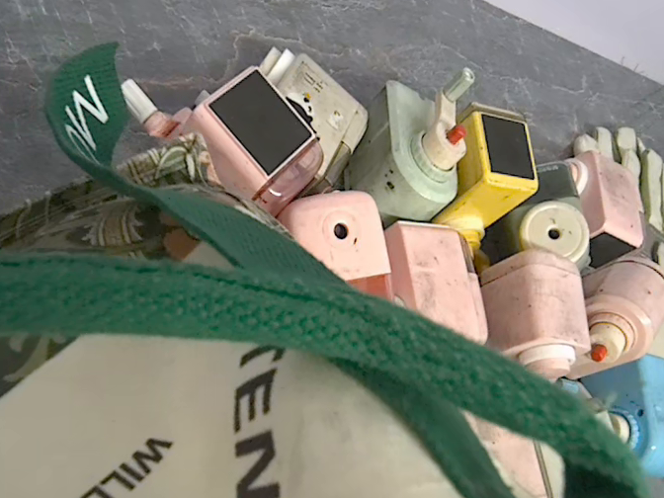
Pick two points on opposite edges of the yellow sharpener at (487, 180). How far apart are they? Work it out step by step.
True size ≈ 5.1 cm
Edges: (458, 173), (533, 192)
Apparent size = √((533 - 458)² + (192 - 173)²) = 77 px
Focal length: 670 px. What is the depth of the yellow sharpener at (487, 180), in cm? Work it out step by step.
Distance = focal length × true size / apparent size = 670 × 5.1 / 77 = 44.4 cm
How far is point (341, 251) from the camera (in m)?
0.330
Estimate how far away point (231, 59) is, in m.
0.451
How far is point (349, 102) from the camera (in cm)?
42.9
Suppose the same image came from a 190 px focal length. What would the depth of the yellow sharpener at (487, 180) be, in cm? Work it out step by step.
Distance = focal length × true size / apparent size = 190 × 5.1 / 77 = 12.6 cm
